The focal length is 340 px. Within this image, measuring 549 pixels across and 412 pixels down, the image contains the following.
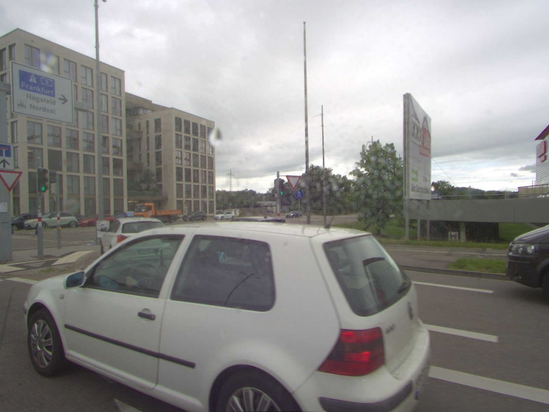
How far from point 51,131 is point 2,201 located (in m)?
12.7

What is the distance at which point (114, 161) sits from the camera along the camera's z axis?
60.8 metres

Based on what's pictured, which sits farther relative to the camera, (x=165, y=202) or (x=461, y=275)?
(x=165, y=202)

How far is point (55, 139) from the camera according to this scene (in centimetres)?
5200

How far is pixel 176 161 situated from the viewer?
242 feet

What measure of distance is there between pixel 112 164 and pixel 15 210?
16.1 meters

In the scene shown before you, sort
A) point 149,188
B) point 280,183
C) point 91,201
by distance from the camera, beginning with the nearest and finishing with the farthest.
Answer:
point 280,183 → point 91,201 → point 149,188

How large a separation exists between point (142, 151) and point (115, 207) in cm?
2150

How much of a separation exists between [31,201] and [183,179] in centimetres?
3121

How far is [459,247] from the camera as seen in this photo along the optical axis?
12.5m

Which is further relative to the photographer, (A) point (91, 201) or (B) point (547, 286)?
(A) point (91, 201)

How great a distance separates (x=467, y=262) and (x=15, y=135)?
60.1 m

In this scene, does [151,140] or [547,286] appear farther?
[151,140]

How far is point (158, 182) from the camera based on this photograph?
248 feet

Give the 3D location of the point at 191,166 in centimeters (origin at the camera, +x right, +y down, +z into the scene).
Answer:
(-1907, -882, 7816)

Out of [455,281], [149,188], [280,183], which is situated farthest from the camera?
[149,188]

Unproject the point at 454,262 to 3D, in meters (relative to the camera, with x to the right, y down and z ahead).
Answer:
(4.90, 1.47, 9.16)

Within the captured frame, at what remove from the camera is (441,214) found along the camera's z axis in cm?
2182

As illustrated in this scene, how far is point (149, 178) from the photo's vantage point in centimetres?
7150

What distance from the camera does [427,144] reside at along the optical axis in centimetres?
1700

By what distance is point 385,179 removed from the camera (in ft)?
95.0

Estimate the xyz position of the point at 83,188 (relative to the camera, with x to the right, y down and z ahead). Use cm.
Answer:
(-3142, -271, 5541)

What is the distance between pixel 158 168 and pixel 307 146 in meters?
63.5
